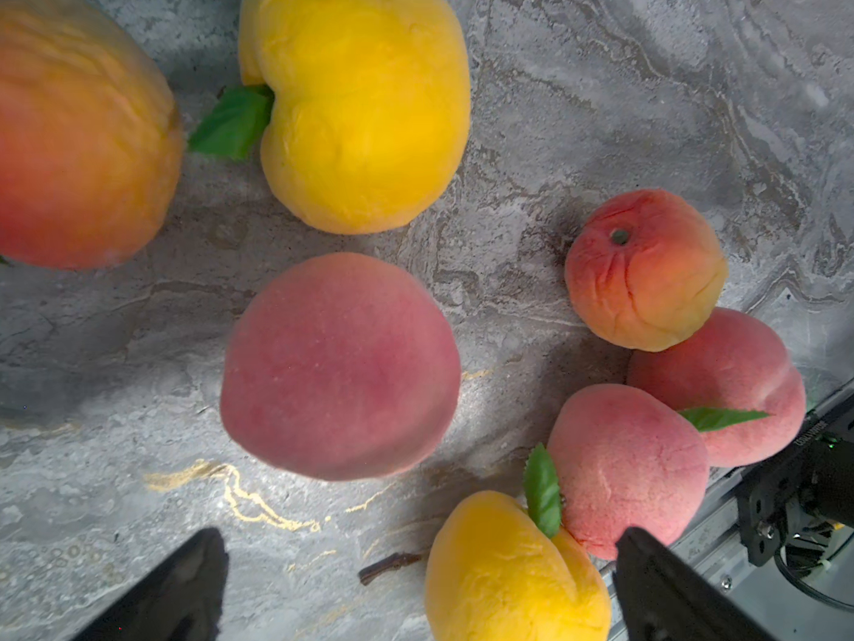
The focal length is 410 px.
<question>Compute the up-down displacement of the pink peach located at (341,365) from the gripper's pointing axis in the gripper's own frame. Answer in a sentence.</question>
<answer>In the gripper's frame, the pink peach located at (341,365) sits relative to its pointing line, up or down, at 2.8cm up.</answer>
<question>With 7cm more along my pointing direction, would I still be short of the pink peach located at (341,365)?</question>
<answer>No</answer>
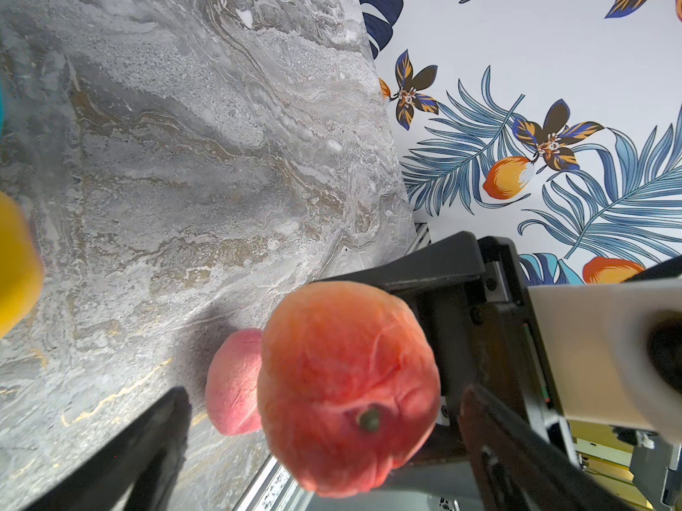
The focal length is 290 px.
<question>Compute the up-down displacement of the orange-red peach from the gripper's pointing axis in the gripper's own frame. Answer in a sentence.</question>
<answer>In the gripper's frame, the orange-red peach sits relative to its pointing line, up or down, at 1.2cm up.</answer>
